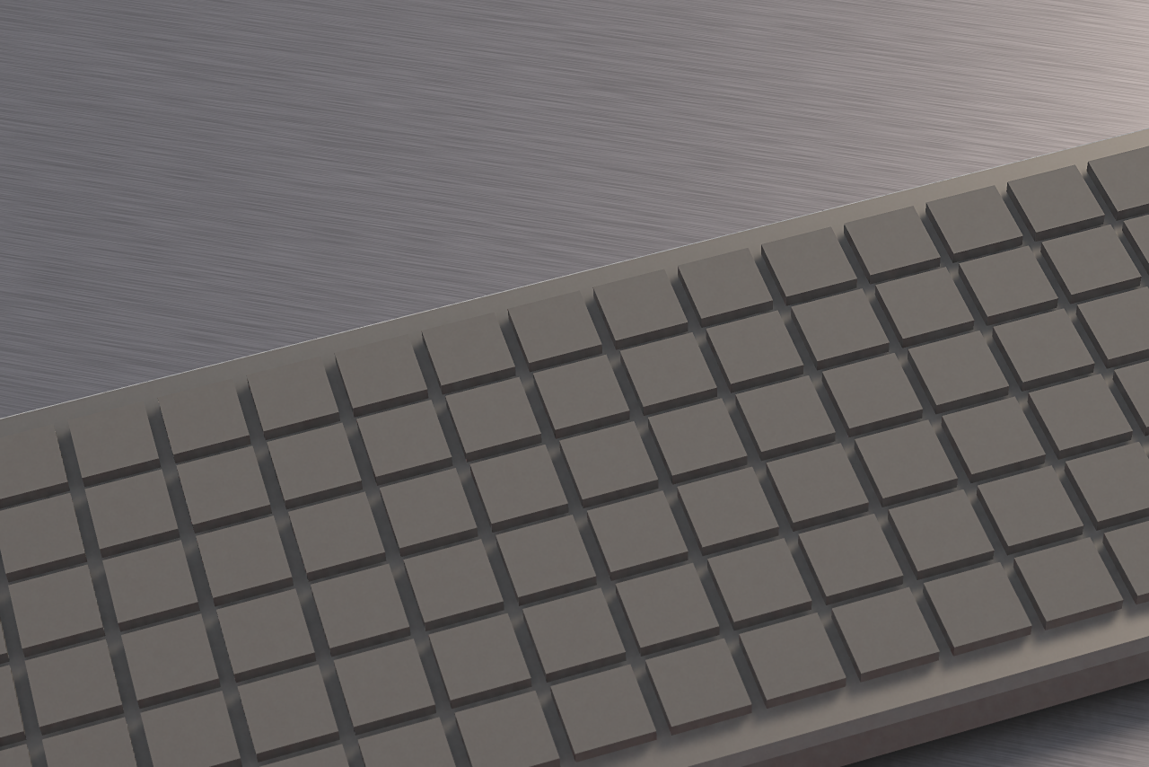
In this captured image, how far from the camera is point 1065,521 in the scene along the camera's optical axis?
0.566 m

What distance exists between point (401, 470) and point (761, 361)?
7.9cm

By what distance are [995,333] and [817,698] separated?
9.8 centimetres

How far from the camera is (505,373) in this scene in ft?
1.963

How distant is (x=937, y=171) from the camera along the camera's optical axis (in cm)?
65.2

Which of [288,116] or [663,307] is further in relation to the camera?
[288,116]

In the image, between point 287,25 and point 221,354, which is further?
point 287,25

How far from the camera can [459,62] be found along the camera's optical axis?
2.236 ft

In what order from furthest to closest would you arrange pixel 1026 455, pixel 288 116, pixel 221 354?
pixel 288 116, pixel 221 354, pixel 1026 455

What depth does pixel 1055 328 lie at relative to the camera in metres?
0.599

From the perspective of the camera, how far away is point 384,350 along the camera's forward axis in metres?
0.602

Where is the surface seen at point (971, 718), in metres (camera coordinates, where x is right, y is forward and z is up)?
(0.076, 0.551, -0.065)

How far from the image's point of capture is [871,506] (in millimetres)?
574

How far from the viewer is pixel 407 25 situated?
27.19 inches

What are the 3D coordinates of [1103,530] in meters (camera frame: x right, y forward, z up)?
(0.105, 0.568, -0.029)

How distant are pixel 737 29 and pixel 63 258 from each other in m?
0.169

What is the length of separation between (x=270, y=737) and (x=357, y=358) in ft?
0.310

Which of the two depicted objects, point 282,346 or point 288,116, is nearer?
point 282,346

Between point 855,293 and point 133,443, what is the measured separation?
0.508ft

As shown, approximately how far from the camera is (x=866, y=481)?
1.897 ft

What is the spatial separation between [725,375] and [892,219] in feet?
0.186

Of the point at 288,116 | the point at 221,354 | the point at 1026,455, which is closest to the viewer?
the point at 1026,455

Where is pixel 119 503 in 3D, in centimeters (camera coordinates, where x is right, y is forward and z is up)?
(-9.2, 57.8, -2.4)
